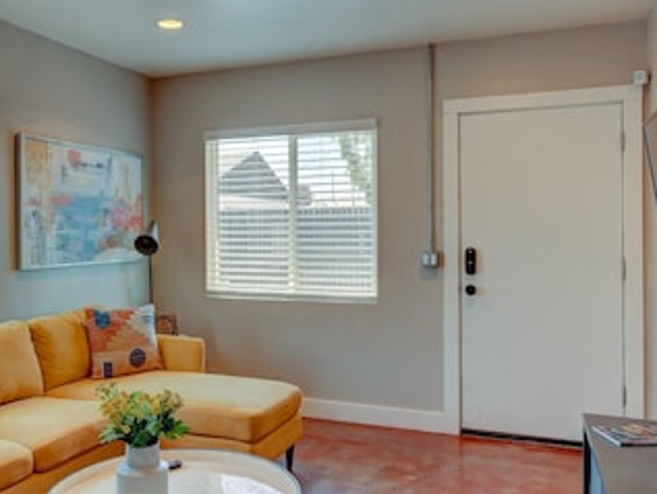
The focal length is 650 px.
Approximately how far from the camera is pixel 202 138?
4.74 m

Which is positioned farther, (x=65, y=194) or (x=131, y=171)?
(x=131, y=171)

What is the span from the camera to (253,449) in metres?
3.07

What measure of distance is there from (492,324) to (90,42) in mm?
3056

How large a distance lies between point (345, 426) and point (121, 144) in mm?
2488

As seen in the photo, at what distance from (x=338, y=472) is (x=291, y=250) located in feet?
5.26

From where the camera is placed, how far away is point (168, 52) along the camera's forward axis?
13.7ft

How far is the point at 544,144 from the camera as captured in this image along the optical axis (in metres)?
4.06

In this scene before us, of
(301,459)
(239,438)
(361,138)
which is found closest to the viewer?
(239,438)

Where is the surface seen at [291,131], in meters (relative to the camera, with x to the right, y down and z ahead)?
(-0.28, -0.81, 4.52)

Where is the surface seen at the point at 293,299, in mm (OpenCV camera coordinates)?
(-265, 369, 4581)

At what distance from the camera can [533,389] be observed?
13.6 ft

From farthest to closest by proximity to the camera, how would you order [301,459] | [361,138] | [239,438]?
[361,138] → [301,459] → [239,438]

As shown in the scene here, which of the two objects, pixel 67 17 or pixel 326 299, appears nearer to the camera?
pixel 67 17

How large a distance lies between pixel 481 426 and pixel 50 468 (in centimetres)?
268

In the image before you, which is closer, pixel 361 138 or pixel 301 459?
pixel 301 459

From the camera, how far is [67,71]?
393 cm

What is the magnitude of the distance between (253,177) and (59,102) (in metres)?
1.44

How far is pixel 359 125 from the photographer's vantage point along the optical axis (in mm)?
4378

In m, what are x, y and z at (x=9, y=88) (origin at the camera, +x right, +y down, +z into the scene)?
(-1.81, -0.90, 3.47)

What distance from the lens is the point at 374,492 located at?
3312 mm

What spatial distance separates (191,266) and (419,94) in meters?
2.04

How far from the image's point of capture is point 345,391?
448cm
